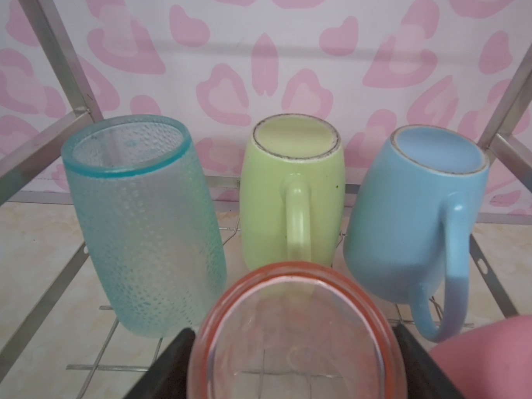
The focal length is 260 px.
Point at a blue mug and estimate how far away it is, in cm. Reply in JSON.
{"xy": [419, 218], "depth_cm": 15.3}
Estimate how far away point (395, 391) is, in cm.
6.7
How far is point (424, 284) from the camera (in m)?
0.176
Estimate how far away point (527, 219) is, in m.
0.362
